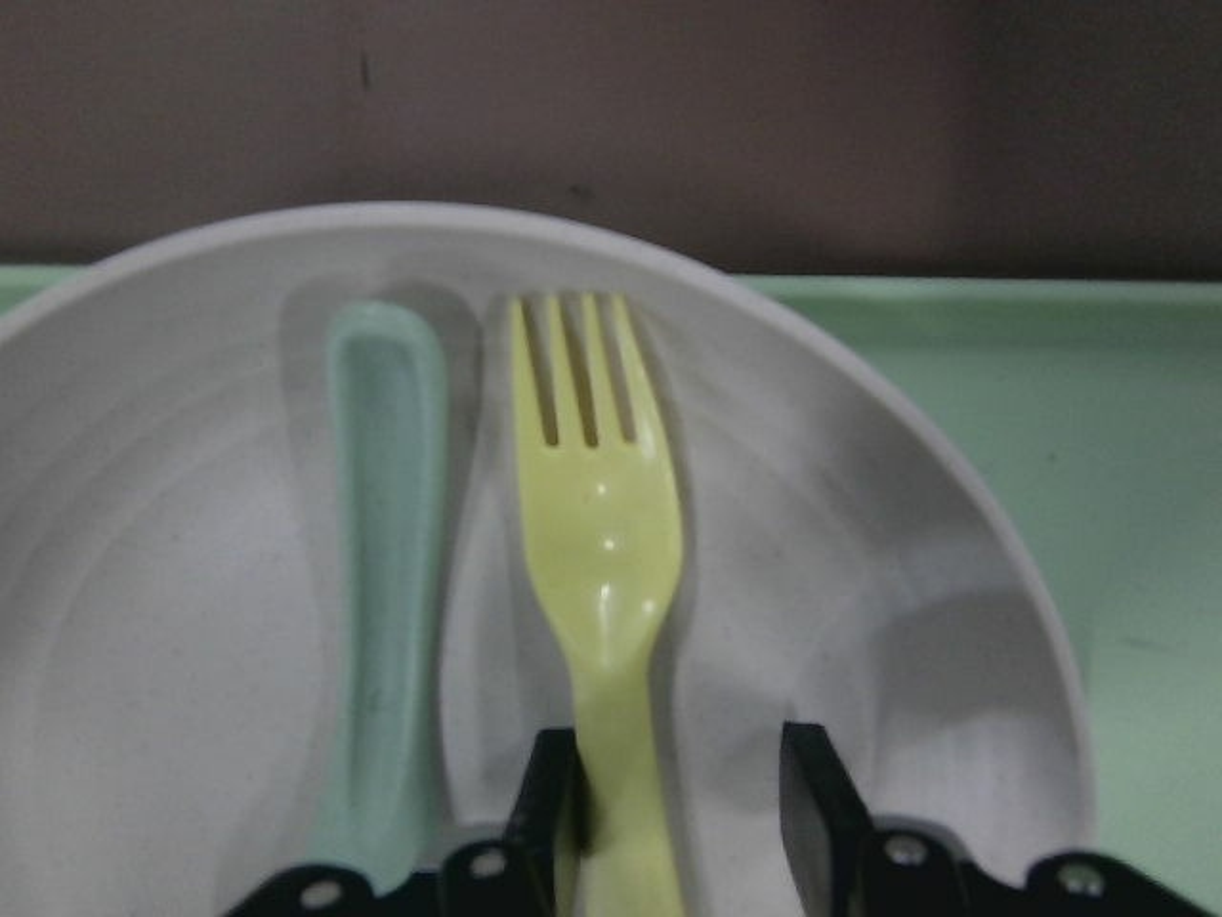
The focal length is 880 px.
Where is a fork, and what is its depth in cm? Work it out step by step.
Position in the image: (596, 476)
Opposite edges: (546, 613), (671, 600)
Size in pixels = √((671 − 546)² + (613 − 600)²) = 126 px
Physical size ≈ 2.0 cm
Depth = focal length × physical size ÷ size in pixels = 880 × 2.0 ÷ 126 = 14.0 cm
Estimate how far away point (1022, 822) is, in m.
0.152
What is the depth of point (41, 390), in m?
0.128
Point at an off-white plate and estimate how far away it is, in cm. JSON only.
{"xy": [863, 597], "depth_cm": 14.9}
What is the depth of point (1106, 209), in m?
0.147
